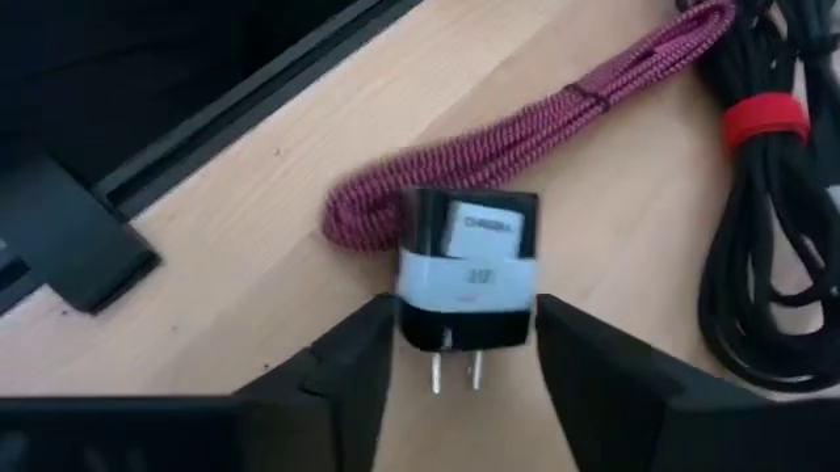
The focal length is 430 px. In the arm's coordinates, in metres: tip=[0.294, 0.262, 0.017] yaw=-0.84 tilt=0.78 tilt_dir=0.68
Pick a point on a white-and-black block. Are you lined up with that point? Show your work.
White-and-black block: at (467, 289)
Going straight down, the gripper lands at: (462, 310)
Offset right in the picture ≈ 0.000 m
Offset up in the picture ≈ 0.003 m
Picture right, in the arm's axes = (cos(yaw), sin(yaw)) = (cos(-0.84), sin(-0.84)) = (0.667, -0.745)
Picture up, in the arm's axes = (-sin(yaw), cos(yaw)) = (0.745, 0.667)
Move = offset right × picture right + offset up × picture up = 0.000 × (0.667, -0.745) + 0.003 × (0.745, 0.667) = (0.002, 0.002) m
Target = tip + move = (0.294, 0.262) + (0.002, 0.002) = (0.296, 0.264) m
Distance to move = √(0.002² + 0.002²) = 0.003 m
Lined up (within 0.02 m)? 0.003 < 0.02, so yes
